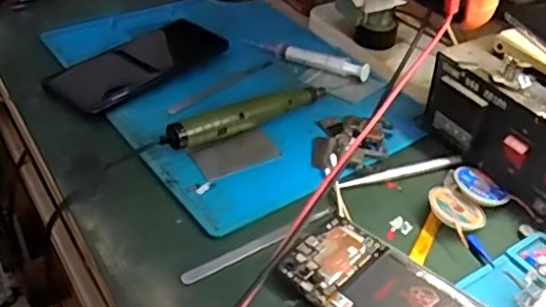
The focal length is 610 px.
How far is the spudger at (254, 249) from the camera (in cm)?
43.3
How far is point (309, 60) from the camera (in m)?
0.62
